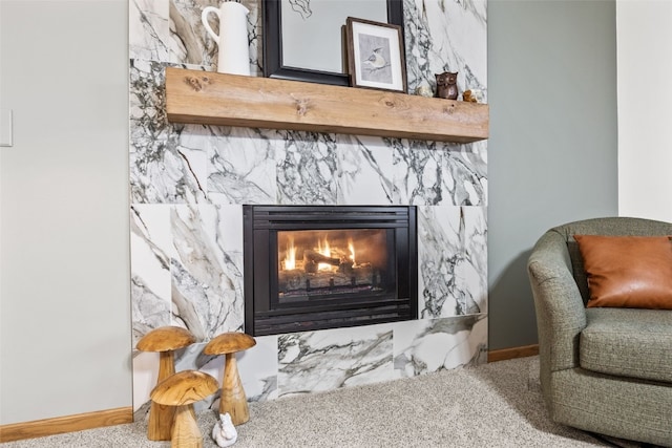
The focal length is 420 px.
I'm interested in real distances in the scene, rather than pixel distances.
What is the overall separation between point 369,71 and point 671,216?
2.31 m

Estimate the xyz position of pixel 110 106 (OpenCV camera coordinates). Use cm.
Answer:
(-96, -50, 177)

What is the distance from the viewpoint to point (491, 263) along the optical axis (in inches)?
99.7

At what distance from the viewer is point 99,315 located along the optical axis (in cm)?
176

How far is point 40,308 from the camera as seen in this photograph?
1.69m

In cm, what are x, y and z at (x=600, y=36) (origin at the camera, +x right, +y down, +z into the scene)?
(184, -131, 290)

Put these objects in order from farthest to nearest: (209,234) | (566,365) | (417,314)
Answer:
(417,314) → (209,234) → (566,365)

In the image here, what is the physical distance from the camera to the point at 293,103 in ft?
5.95

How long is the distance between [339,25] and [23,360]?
2035mm

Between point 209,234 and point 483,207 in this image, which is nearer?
point 209,234

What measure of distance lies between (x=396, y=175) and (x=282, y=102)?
76cm

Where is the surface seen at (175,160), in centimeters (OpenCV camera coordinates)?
(-71, -28, 184)

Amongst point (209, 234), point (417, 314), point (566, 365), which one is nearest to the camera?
point (566, 365)

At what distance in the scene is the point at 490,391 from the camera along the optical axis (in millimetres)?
2049

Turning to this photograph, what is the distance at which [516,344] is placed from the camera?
8.47 feet

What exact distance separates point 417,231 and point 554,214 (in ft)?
3.60

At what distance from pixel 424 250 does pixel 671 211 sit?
6.02 feet

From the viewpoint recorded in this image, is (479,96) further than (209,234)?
Yes

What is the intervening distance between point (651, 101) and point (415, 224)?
2013 mm

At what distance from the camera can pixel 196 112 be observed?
1.67 metres

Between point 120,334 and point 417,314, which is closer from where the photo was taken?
point 120,334

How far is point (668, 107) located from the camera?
9.14 feet

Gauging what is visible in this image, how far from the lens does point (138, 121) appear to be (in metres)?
1.79
